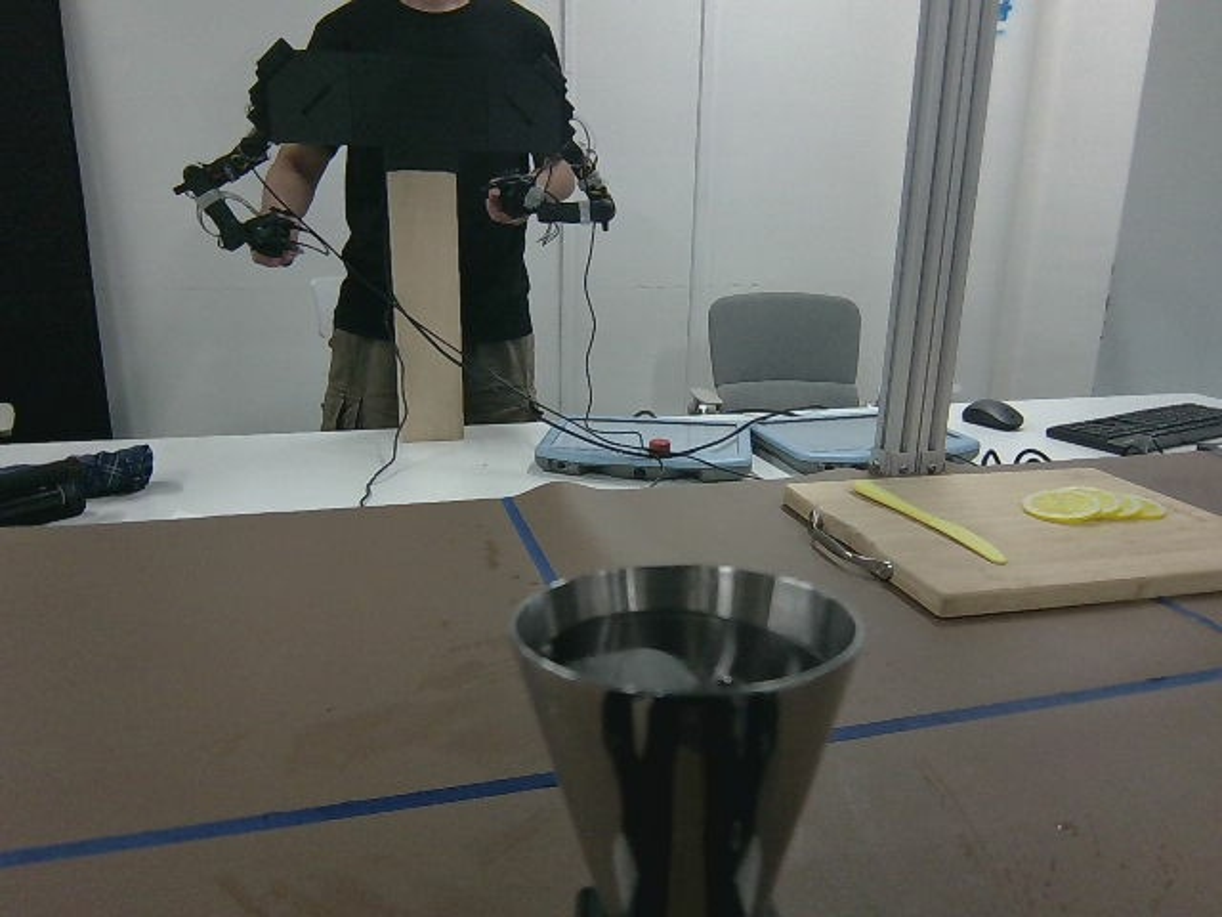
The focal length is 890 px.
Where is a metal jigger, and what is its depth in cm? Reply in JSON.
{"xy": [722, 740], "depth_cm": 18.4}
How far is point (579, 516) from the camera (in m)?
0.733
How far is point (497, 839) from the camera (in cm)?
36.4
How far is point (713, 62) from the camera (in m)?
2.637
